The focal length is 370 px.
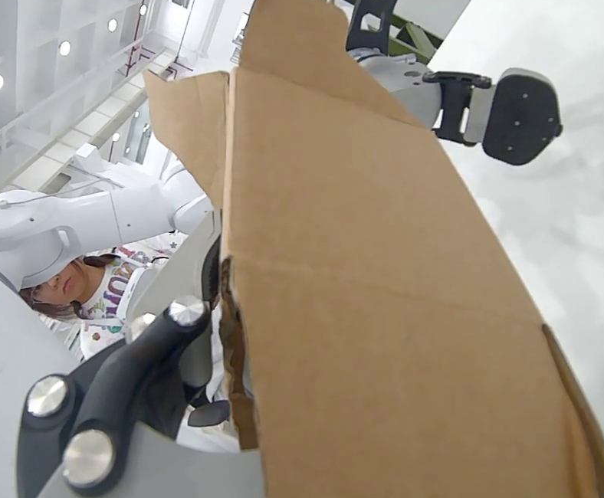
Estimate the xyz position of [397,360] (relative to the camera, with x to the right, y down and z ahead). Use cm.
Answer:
(1.8, 2.1, 7.4)

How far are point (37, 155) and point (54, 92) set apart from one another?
96.8cm

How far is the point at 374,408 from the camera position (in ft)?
0.222

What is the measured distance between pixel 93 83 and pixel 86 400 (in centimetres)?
670.9

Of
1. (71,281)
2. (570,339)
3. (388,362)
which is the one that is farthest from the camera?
(71,281)

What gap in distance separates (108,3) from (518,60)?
6427 millimetres

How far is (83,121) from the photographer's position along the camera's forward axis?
526.8cm

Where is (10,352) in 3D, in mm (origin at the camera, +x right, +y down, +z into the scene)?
(-300, 111, 344)

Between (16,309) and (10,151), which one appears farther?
(10,151)

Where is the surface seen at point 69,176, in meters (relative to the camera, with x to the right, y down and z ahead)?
(-3.409, -1.051, 4.822)

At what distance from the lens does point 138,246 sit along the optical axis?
3.145 feet

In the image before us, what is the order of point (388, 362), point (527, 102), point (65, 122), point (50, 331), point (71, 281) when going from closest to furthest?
point (388, 362) → point (527, 102) → point (50, 331) → point (71, 281) → point (65, 122)

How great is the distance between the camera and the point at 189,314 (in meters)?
0.081

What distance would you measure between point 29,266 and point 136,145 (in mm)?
5888

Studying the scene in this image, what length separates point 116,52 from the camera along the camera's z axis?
17.761 ft

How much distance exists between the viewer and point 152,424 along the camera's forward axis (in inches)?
2.75

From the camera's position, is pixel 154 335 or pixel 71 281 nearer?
pixel 154 335

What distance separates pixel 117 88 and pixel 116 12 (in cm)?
121.6

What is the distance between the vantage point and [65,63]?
4631 mm

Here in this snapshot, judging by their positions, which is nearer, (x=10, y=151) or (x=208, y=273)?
(x=208, y=273)

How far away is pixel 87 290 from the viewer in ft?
2.899

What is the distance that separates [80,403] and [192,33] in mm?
6511

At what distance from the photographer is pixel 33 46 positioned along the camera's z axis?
3.870m
